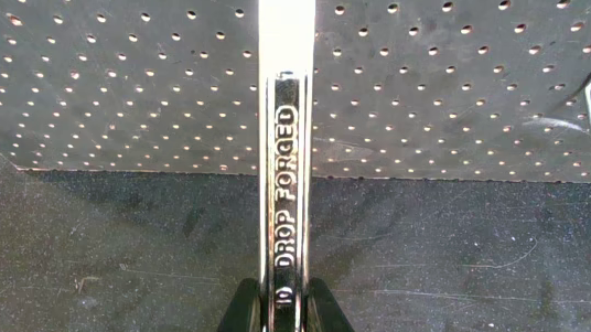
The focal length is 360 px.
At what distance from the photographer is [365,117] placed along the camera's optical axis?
248 millimetres

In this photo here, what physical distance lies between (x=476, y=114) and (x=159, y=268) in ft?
0.85

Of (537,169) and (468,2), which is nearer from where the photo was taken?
(468,2)

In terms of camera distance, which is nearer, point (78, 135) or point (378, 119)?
point (378, 119)

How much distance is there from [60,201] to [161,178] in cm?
9.7

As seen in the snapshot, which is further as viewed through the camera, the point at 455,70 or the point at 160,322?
the point at 160,322

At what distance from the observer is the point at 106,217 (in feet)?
1.00

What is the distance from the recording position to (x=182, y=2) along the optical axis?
0.601ft

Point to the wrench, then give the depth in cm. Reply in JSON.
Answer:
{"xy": [287, 170], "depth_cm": 7.8}

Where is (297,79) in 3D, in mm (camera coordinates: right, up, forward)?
(0, 18, 74)

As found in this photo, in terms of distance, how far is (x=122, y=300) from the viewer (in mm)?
270

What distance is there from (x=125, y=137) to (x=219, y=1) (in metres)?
0.15

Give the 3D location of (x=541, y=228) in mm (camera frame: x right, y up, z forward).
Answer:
(187, -48, 281)

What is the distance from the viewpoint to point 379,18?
0.610 feet

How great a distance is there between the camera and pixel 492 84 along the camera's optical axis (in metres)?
0.22

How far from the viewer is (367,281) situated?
269 millimetres

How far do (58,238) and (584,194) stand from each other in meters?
0.44

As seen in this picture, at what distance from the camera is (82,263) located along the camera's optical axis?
286mm
